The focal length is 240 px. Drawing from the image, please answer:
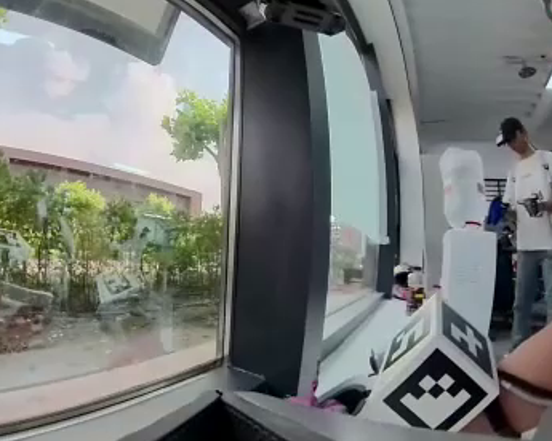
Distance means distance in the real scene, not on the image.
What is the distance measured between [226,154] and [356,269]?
910mm

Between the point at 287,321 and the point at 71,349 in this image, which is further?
the point at 287,321

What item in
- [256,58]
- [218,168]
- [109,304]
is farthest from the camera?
[256,58]

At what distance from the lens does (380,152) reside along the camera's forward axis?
1884 millimetres

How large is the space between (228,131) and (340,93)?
79.3 centimetres

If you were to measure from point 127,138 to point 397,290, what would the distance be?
6.154 ft

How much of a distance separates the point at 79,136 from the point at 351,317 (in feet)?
2.634

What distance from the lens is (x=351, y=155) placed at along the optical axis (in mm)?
1061

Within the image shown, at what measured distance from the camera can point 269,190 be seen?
360 mm

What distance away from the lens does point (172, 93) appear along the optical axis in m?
0.300

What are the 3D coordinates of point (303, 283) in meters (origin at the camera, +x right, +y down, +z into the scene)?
(0.037, 0.081, 0.311)

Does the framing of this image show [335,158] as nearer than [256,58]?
No

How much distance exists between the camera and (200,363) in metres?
0.287

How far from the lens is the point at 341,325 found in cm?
63.1

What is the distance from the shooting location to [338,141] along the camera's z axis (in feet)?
2.930

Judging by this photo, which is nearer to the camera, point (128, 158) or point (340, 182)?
point (128, 158)

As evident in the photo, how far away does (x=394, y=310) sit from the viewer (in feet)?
3.848

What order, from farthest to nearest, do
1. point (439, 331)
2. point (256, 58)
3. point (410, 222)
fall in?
1. point (410, 222)
2. point (256, 58)
3. point (439, 331)

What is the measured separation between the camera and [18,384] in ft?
0.329

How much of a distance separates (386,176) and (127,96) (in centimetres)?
192.9

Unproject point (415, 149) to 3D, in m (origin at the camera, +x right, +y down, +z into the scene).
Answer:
(1.525, -0.809, 2.639)

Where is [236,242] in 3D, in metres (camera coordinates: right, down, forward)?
(-0.061, 0.032, 0.369)

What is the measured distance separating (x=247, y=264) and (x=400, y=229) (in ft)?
8.454
